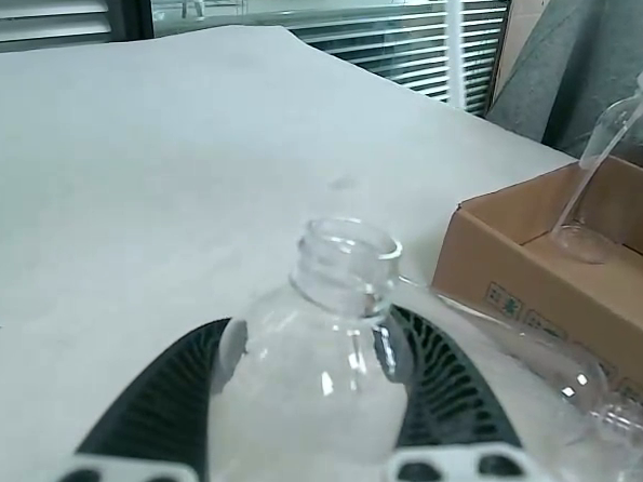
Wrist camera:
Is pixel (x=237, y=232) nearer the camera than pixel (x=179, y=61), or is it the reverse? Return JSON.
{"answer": "pixel (x=237, y=232)"}
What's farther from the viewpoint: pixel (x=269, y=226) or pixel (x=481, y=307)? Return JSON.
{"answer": "pixel (x=269, y=226)"}
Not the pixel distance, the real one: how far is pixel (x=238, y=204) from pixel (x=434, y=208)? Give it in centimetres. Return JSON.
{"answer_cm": 15.0}
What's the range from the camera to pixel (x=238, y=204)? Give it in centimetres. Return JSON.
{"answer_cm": 35.7}
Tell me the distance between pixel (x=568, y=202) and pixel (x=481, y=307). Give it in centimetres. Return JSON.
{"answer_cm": 13.6}
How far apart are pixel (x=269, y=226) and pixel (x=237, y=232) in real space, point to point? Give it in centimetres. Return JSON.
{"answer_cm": 2.4}
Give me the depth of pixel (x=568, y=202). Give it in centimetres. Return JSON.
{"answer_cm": 34.3}
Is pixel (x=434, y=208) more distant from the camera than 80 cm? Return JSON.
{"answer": false}
